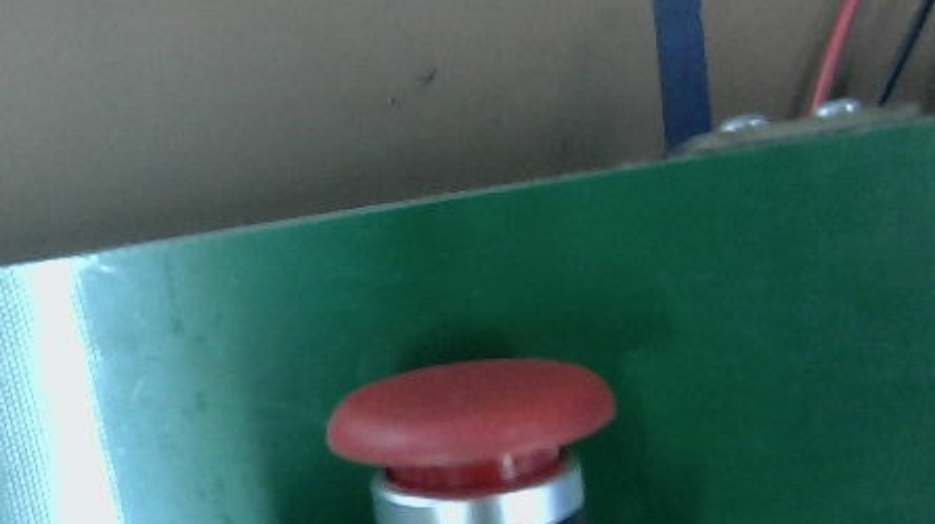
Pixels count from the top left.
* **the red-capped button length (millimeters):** 42
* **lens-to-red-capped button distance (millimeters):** 132
